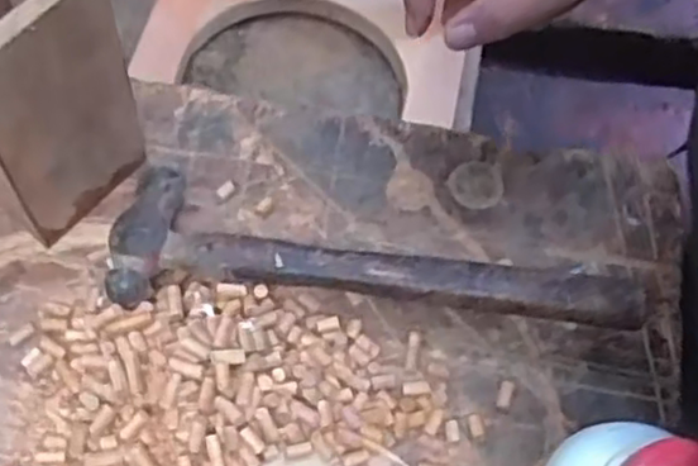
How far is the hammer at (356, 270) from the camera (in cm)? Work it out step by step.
Opposite edges: (108, 267), (643, 287)
Real span across the line of sight ≈ 31.9 cm
Span in pixels = √((643 - 108)² + (287 - 267)²) = 535 px
Focal length ≈ 840 px
Depth = focal length × real span / span in pixels = 840 × 31.9 / 535 = 50.1 cm
